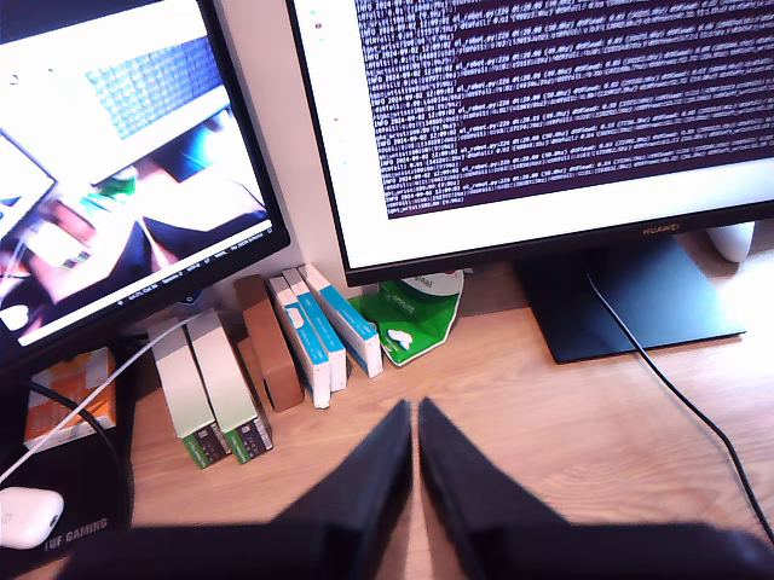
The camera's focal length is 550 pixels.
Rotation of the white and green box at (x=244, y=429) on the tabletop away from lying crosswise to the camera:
62°
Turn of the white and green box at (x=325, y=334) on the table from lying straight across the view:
68°
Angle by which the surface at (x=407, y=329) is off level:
13°
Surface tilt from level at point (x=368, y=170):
84°
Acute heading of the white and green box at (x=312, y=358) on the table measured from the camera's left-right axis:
67°
